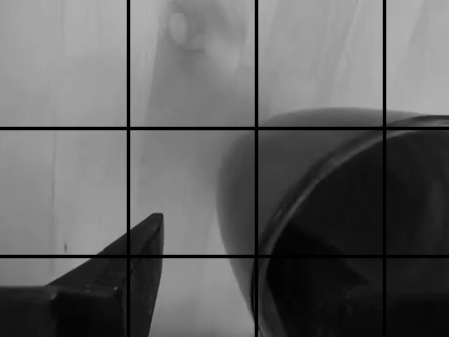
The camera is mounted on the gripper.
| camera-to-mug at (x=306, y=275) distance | 0.073 metres. |
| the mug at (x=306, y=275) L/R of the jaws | Right. |
